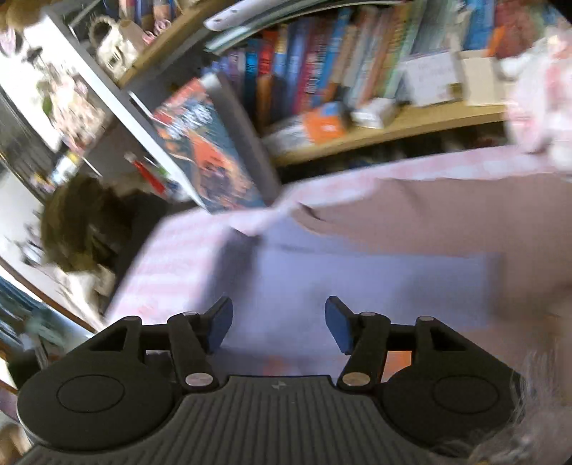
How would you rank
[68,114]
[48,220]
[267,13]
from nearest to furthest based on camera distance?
[267,13], [68,114], [48,220]

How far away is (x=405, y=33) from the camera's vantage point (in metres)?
0.262

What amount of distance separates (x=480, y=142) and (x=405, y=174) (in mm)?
134

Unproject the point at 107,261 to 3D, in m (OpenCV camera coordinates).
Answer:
(-0.426, 0.058, 0.578)

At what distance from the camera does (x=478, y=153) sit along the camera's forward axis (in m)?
0.267

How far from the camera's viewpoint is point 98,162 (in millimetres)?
693

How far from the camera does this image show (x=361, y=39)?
29.5 cm

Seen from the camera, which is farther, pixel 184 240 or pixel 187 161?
pixel 184 240

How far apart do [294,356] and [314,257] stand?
0.117 meters

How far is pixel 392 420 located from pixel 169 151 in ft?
1.643

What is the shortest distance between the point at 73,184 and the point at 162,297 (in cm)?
42.4

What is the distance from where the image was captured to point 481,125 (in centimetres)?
27.7

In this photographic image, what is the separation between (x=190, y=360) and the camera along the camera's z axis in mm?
64

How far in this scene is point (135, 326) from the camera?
7.7cm

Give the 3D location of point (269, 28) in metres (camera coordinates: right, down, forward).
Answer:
(-0.011, -0.319, 0.316)

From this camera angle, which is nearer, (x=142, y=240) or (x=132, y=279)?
(x=132, y=279)

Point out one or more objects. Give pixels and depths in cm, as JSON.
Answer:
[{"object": "lavender garment", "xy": [358, 283], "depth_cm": 25.1}, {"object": "dusty-pink garment", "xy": [447, 215], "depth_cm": 24.1}]

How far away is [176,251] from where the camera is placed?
19.88 inches
